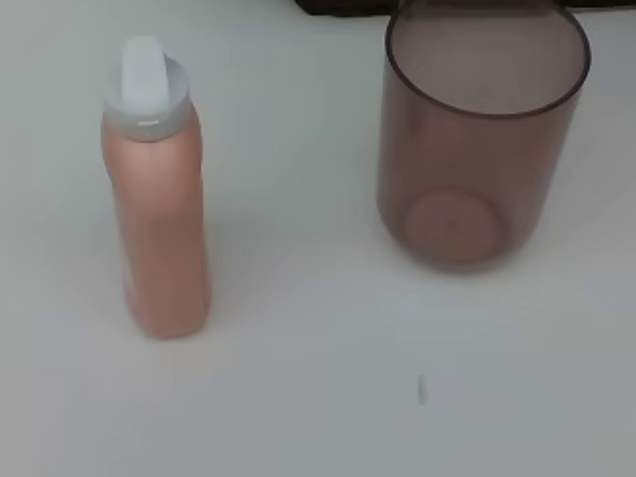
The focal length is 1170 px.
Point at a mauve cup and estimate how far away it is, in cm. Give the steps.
Pixel: (488, 60)
Edge pixels: (383, 93), (557, 152)
Span in the image = √((557 - 383)² + (152 - 93)²) = 184 px
Real span ≈ 6.3 cm
Depth = focal length · real span / span in the image = 1170 · 6.3 / 184 = 40.1 cm
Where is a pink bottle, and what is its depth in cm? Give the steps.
Pixel: (151, 130)
Edge pixels: (113, 190), (202, 185)
Span in the image = √((202 - 113)² + (190 - 185)²) = 89 px
Real span ≈ 2.9 cm
Depth = focal length · real span / span in the image = 1170 · 2.9 / 89 = 38.1 cm
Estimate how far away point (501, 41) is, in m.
0.432
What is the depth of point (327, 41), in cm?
54.6
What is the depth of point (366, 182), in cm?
49.0
